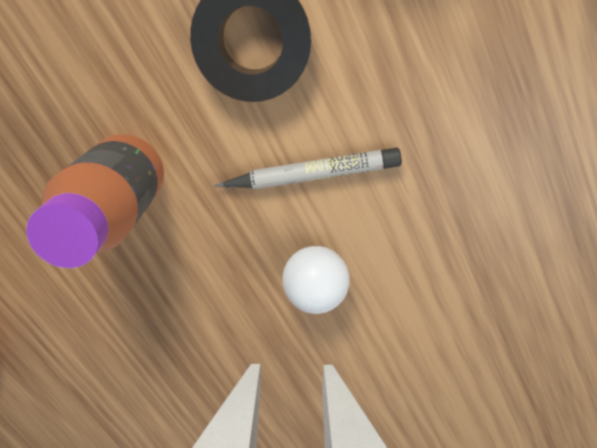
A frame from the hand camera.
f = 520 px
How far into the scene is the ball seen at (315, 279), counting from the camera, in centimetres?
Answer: 29.2cm
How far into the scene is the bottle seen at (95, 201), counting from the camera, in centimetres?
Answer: 23.1cm
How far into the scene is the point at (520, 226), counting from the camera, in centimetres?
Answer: 31.8cm
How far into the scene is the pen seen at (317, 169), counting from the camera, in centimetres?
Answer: 29.3cm
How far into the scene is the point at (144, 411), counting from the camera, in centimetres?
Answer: 38.0cm
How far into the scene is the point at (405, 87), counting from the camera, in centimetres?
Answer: 28.5cm
